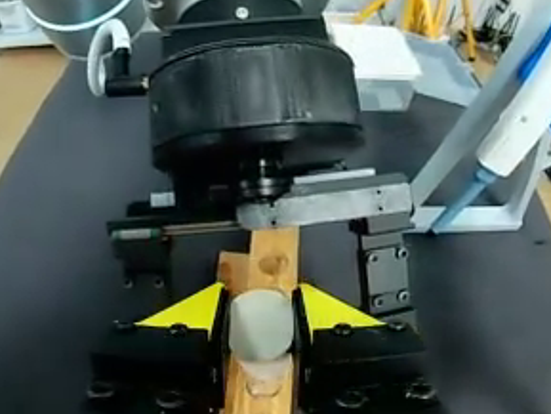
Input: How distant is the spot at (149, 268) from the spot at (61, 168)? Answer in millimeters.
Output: ~355 mm
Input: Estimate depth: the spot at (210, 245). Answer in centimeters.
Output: ~40 cm
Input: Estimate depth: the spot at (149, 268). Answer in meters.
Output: ~0.17 m
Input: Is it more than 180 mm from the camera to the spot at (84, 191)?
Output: Yes
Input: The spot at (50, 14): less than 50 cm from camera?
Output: Yes
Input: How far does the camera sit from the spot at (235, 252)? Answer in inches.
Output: ~15 in
